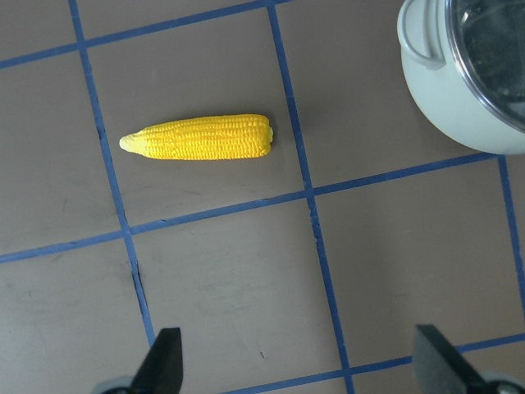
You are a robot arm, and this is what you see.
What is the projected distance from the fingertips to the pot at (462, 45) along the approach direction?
About 18.5 centimeters
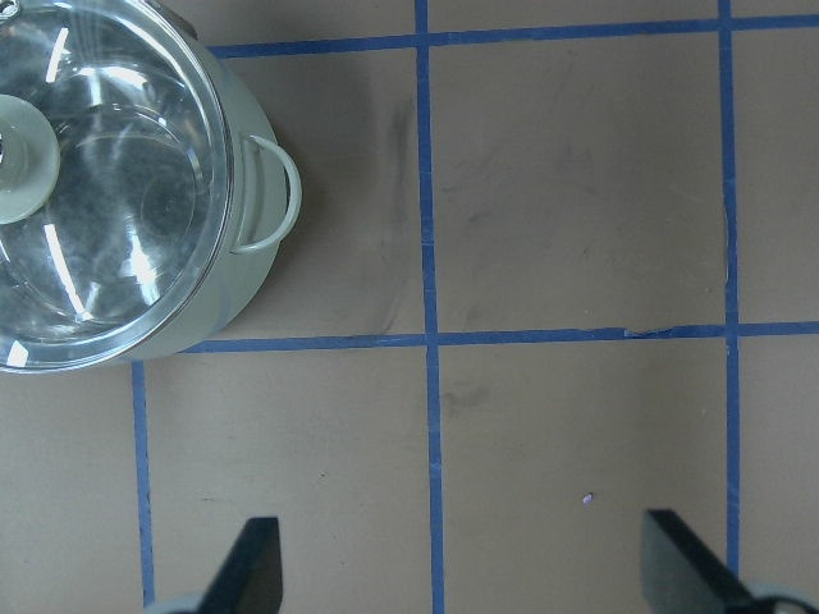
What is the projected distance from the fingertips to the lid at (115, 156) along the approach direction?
About 26.3 centimeters
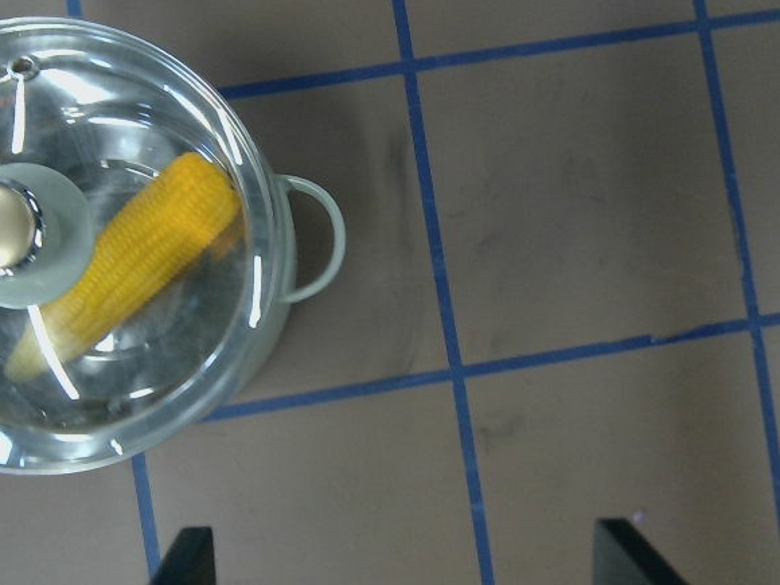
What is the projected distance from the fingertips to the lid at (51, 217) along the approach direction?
About 13.1 centimeters
